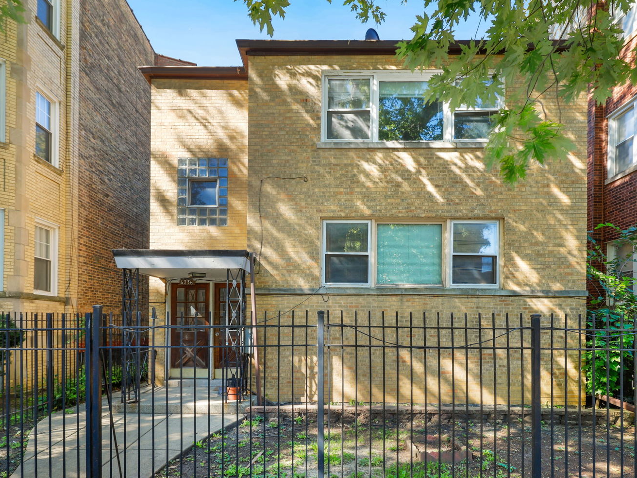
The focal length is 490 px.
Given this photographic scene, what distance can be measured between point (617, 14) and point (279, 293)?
429 inches

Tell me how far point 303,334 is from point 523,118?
19.2 ft

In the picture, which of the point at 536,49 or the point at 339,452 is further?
the point at 339,452

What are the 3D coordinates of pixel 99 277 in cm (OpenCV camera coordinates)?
(-608, 106, 1350)

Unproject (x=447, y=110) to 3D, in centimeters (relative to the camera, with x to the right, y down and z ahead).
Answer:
(248, -247, 951)

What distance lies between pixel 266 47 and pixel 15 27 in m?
5.54

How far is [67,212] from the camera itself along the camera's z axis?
469 inches

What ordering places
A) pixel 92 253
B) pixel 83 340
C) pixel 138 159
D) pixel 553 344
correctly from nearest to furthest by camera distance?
pixel 553 344
pixel 83 340
pixel 92 253
pixel 138 159

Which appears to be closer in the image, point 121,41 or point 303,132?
point 303,132

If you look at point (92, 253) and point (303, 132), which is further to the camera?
point (92, 253)

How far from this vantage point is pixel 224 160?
11.2 metres

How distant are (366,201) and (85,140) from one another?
797 cm

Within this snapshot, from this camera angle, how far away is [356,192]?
31.1ft

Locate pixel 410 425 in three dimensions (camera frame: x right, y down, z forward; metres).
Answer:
(1.55, 3.16, 8.38)

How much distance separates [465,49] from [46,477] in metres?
6.72

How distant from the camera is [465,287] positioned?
9340 mm

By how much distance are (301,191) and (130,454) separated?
5279mm

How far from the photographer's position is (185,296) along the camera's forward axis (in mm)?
11712

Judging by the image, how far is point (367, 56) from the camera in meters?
9.63

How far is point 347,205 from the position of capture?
9455mm

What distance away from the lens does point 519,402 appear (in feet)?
30.0

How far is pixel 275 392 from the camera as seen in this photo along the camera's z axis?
9.23 metres

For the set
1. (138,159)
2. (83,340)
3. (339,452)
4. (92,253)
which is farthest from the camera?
(138,159)
